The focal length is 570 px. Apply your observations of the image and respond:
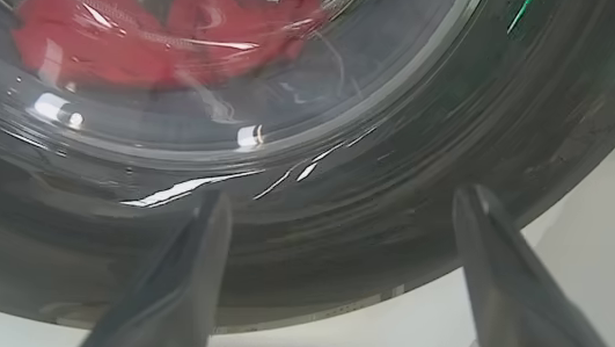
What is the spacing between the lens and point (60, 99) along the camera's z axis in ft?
1.054

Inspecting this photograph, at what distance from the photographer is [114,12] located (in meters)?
0.347

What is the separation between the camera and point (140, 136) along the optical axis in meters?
0.327

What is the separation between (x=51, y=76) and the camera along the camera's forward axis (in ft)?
1.061

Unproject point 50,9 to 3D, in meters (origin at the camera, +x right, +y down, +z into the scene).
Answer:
(-0.153, -0.097, 0.332)

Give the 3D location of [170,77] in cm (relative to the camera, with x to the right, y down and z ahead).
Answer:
(-8.5, -6.0, 35.1)

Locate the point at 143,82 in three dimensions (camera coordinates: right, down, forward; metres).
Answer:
(-0.100, -0.055, 0.344)

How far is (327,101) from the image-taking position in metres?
0.335

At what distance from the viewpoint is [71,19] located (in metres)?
0.336

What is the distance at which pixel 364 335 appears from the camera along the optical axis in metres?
0.462

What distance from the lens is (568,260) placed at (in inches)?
33.25

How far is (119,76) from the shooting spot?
339mm

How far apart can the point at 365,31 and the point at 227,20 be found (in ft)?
0.306

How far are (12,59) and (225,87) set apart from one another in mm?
120
